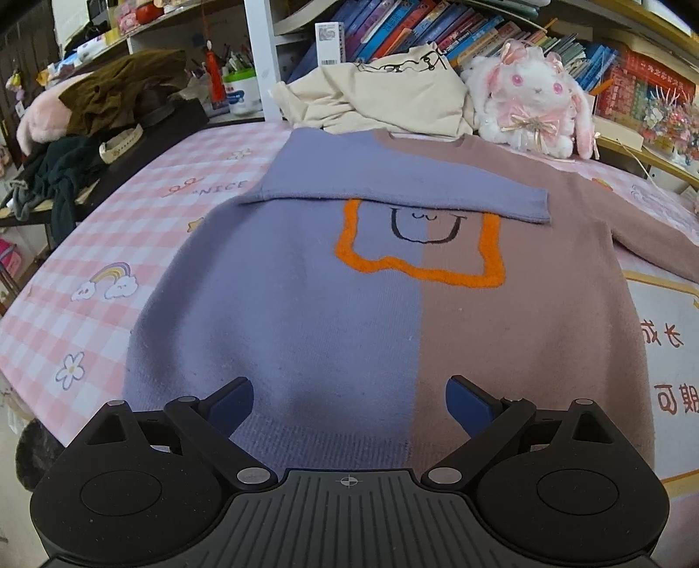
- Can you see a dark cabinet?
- No.
